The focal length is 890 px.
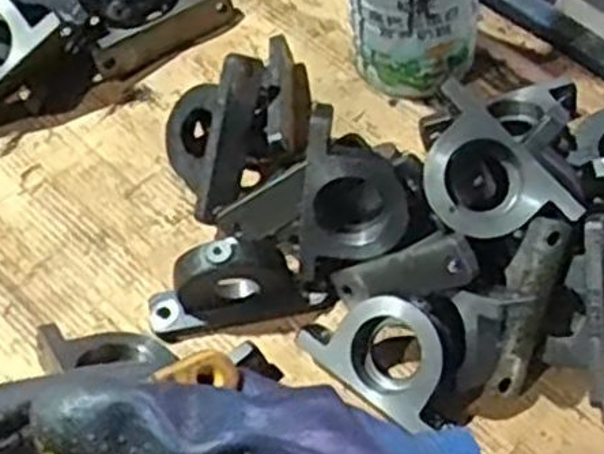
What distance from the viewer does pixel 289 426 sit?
243 mm

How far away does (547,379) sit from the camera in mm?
725

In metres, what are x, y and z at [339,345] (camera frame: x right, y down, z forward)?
(0.031, 0.097, 0.725)

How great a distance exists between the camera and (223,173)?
2.660ft

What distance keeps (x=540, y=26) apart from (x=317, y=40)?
23.9cm

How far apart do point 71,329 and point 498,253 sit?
0.378 meters

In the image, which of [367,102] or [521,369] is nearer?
[521,369]

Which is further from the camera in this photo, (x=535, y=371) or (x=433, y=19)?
(x=433, y=19)

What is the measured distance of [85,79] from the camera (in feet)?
3.009

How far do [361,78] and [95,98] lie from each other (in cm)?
26.5

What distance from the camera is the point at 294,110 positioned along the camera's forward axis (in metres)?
0.882

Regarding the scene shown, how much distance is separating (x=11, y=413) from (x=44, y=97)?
2.338 feet

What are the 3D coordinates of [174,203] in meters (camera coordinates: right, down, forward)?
(-0.117, -0.022, 0.853)

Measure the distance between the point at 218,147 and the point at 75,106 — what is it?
0.200m

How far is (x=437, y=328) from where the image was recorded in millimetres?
688

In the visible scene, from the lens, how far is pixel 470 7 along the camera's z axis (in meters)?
0.797

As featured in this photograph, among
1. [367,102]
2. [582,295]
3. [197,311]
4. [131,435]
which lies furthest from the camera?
[367,102]

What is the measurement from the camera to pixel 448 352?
0.685m

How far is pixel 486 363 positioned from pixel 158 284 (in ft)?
1.008

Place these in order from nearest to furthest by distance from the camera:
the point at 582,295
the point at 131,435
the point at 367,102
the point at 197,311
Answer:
the point at 131,435 < the point at 582,295 < the point at 197,311 < the point at 367,102

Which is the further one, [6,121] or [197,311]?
[6,121]

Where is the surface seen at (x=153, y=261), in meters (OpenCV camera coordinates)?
(-0.133, 0.032, 0.829)

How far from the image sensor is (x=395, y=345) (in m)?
0.766
